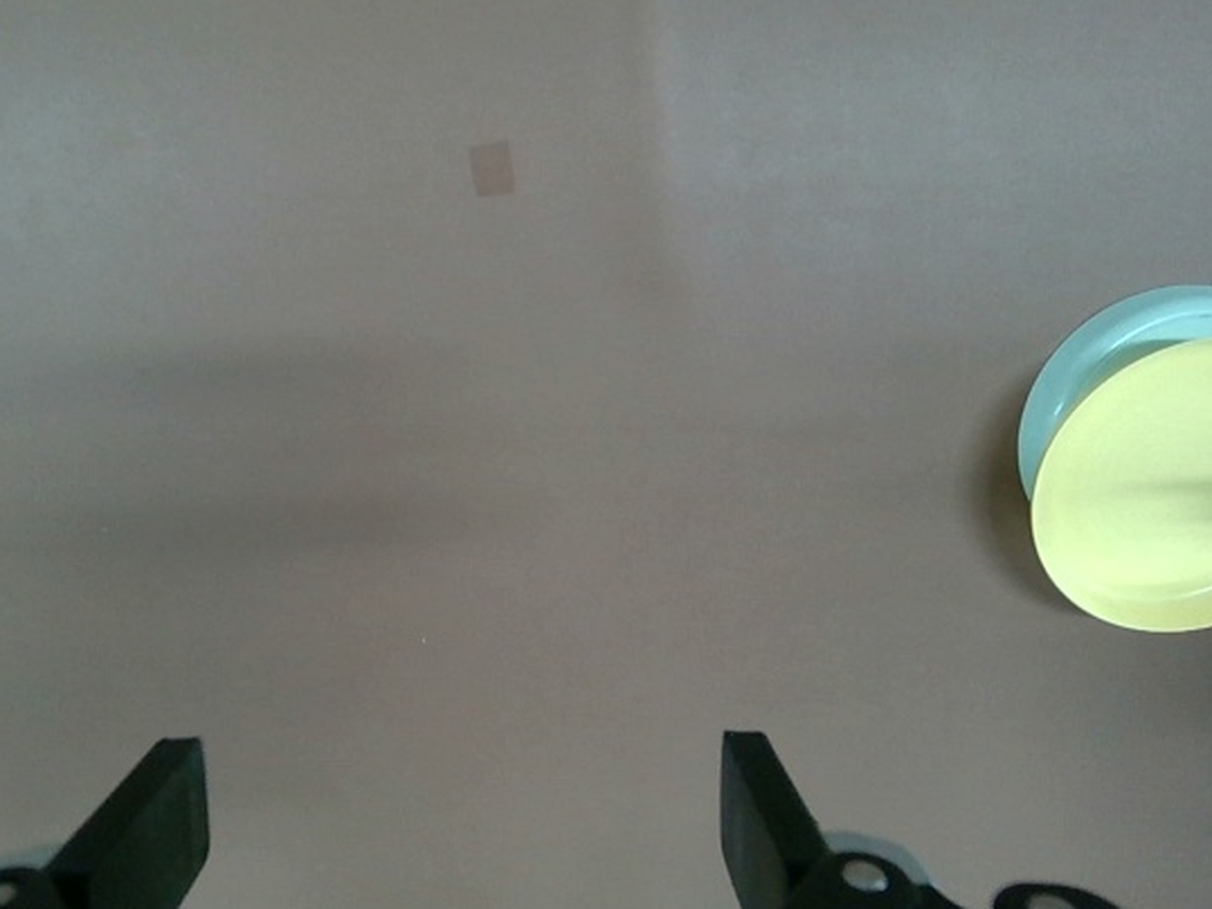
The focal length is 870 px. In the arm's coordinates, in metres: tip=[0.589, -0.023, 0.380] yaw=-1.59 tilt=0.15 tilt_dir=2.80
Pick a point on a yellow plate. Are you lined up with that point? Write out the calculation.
Yellow plate: pixel (1132, 507)
Spot straight below the gripper: (534, 382)
Gap right in the picture ≈ 0.308 m
Gap up in the picture ≈ -0.049 m
Picture right, in the arm's axes = (cos(yaw), sin(yaw)) = (cos(-1.59), sin(-1.59)) = (-0.019, -1.000)
Picture up, in the arm's axes = (-sin(yaw), cos(yaw)) = (1.000, -0.019)
Move = gap right × picture right + gap up × picture up = 0.308 × (-0.019, -1.000) + (-0.049) × (1.000, -0.019) = (-0.055, -0.307) m
New position = tip + move = (0.589, -0.023) + (-0.055, -0.307) = (0.534, -0.330) m
Distance to move = √((-0.055)² + (-0.307)²) = 0.312 m
Lined up (within 0.02 m)? 0.312 ≥ 0.02, so no
